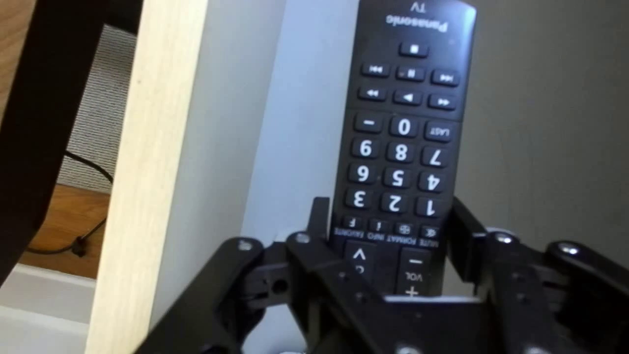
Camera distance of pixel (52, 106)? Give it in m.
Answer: Close to 0.201 metres.
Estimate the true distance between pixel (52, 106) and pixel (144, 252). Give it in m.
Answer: They're about 0.112 metres apart.
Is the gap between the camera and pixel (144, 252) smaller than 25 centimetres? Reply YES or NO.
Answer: YES
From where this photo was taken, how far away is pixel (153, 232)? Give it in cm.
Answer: I'd estimate 15.4 centimetres.
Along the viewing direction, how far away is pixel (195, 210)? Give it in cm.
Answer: It's 19.1 centimetres away.
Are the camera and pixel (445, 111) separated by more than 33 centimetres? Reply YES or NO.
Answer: NO
